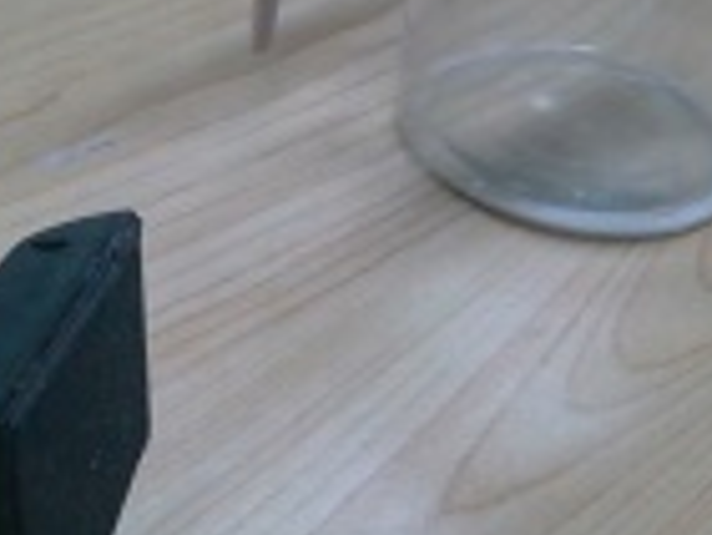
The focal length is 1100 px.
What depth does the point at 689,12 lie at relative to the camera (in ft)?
0.607

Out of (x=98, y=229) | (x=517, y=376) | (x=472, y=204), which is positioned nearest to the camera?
(x=98, y=229)

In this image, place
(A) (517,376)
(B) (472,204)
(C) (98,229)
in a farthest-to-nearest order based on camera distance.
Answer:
(B) (472,204)
(A) (517,376)
(C) (98,229)

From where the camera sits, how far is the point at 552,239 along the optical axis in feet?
0.703

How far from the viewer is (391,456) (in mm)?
171

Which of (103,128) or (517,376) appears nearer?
(517,376)

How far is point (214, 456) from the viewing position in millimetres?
168

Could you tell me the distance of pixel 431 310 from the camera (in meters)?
0.196

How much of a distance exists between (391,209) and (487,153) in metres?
0.022

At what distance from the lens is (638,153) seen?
20.3 centimetres

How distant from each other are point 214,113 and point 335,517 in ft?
0.349

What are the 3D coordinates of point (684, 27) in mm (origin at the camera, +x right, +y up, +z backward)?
(56, 41, -187)

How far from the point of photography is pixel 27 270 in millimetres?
88

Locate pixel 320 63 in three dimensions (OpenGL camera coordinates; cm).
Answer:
(-0.8, 4.8, -25.6)

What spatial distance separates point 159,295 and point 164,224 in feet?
0.063

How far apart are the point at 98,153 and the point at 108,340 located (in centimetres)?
13.9

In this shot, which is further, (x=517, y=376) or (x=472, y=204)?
(x=472, y=204)

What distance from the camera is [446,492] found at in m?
0.166

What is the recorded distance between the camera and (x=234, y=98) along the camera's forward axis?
24.2 cm

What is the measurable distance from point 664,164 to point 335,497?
0.091 m

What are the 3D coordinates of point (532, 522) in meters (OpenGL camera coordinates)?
(0.026, -0.038, -0.163)

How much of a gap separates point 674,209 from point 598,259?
18 millimetres
